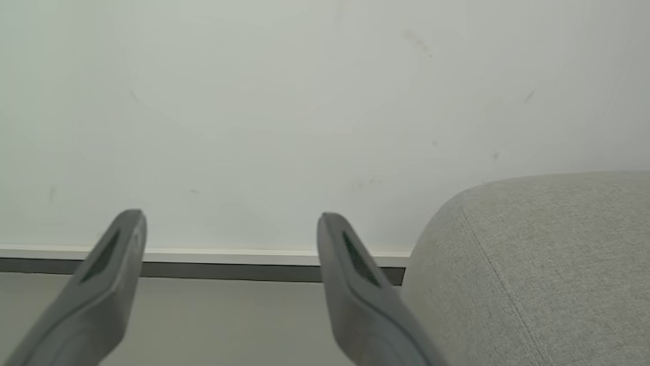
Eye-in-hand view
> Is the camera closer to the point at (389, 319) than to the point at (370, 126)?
Yes.
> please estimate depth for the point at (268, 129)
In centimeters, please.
69.5 cm.
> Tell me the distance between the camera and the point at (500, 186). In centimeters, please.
48.0 cm.
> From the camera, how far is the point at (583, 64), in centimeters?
66.2 cm.
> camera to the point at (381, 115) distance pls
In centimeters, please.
68.9 cm.
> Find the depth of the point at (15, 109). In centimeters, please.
66.0 cm.
